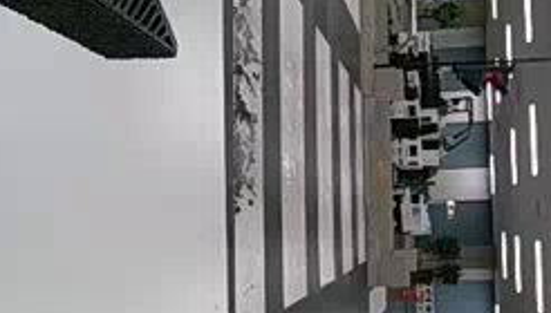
The spot at pixel [95, 311] has a depth from the camera of 0.4 meters.
The spot at pixel [404, 54] has a depth from the camera of 7.4 meters.
The spot at pixel [460, 48] has a depth from the camera of 11.8 meters.
The spot at pixel [529, 99] has a depth from the camera of 8.1 meters.
The spot at pixel [312, 282] has a depth from the camera of 3.8 meters.
The spot at pixel [236, 121] has a depth from the camera of 2.6 meters.
The distance between the camera and the spot at pixel [325, 39] comes out to 4.6 meters.
